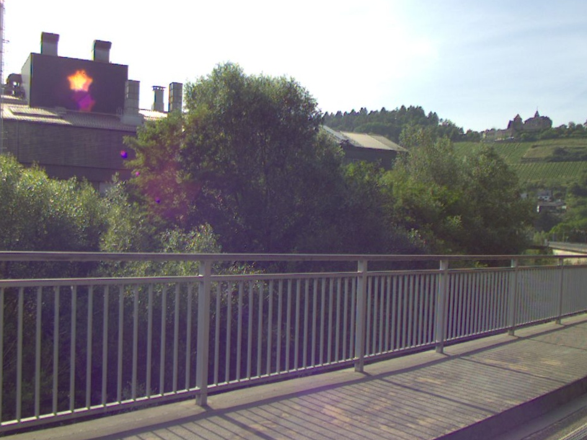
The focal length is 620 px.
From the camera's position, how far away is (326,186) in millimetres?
34944

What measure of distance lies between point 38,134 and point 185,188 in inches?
1473

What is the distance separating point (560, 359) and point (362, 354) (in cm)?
2009

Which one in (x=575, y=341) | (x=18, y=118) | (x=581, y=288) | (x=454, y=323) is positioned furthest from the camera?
(x=18, y=118)

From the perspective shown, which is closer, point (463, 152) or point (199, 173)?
point (199, 173)

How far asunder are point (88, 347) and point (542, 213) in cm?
6383

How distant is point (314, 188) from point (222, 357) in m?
14.2

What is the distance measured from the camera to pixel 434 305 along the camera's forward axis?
25.7 ft

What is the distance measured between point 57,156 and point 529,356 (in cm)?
6186

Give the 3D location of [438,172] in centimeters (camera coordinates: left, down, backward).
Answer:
(-1547, -492, -7107)

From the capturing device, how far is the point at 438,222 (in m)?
55.0

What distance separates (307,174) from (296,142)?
2.26 metres

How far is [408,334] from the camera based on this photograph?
7368 mm

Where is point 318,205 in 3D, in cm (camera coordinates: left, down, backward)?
(-125, -73, -3375)

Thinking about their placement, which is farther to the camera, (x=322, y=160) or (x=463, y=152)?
(x=463, y=152)

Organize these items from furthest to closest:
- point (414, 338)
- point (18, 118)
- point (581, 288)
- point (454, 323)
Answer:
1. point (18, 118)
2. point (581, 288)
3. point (454, 323)
4. point (414, 338)

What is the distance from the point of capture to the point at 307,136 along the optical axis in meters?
35.6

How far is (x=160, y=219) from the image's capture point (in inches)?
1342

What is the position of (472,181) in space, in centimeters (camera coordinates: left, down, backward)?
(-1940, -397, -7283)

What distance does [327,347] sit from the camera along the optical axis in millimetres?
28080

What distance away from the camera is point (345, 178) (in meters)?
35.3

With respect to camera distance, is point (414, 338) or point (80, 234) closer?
point (414, 338)

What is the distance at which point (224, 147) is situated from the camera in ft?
114
